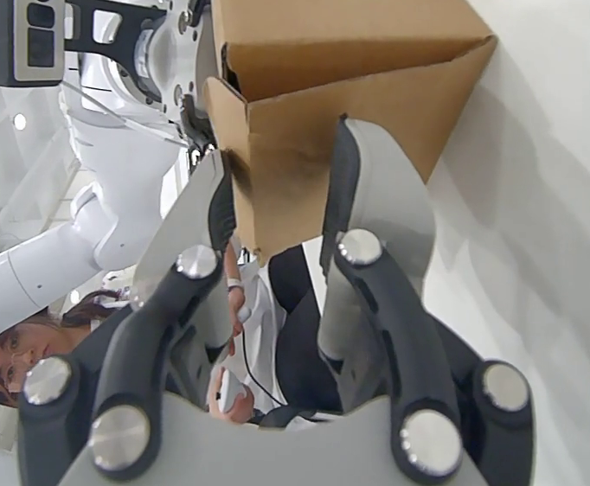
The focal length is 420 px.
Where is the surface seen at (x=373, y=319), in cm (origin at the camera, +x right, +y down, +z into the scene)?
(1.4, 1.3, 7.7)

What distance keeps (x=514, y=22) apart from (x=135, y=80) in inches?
8.90

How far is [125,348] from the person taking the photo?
72 mm

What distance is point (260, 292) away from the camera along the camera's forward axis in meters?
0.97

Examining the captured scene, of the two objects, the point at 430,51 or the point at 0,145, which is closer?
the point at 430,51

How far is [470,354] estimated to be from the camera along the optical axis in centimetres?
7.9

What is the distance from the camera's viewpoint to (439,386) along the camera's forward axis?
0.07 meters

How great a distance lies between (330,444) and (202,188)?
67 millimetres

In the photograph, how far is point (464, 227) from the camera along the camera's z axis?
14.0 cm

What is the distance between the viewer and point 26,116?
17.420 ft

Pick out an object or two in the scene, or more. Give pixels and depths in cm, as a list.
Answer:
- carton (349, 0): 11.3 cm

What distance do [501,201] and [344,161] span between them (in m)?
0.05

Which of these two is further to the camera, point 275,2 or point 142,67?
point 142,67

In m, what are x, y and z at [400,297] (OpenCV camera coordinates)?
(0.019, 0.010, 0.079)

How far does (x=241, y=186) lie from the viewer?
0.13 meters

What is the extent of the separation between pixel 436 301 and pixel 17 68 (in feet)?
0.65

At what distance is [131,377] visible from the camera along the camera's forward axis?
68 mm

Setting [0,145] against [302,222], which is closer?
[302,222]
